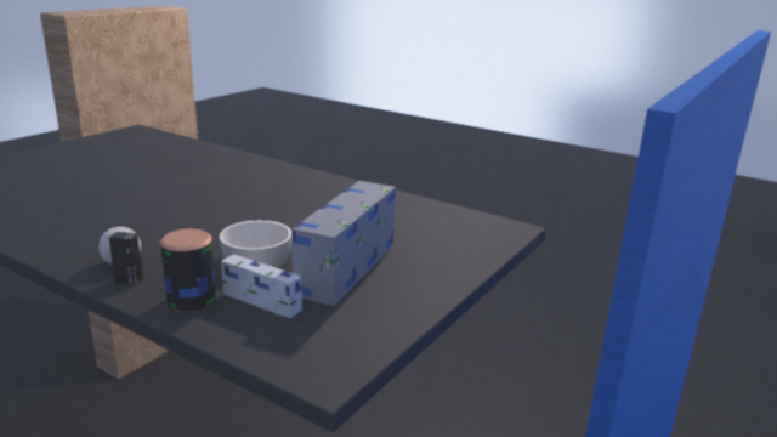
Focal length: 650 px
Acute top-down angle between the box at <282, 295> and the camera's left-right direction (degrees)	30 deg
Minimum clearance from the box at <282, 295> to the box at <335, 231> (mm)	27 mm
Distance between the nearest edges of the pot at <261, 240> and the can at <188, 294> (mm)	70 mm
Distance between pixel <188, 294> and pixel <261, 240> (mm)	250 mm
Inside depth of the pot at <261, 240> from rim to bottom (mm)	48 mm
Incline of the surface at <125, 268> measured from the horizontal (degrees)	90 deg
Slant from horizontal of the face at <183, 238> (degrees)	0 deg
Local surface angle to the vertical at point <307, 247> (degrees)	0 deg
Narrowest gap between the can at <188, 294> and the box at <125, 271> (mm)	78 mm
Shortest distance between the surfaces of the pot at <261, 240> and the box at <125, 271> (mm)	131 mm
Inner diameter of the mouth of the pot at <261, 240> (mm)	115 mm
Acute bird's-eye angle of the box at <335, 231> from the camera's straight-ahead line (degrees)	21 deg
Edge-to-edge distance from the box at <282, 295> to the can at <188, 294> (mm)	14 mm
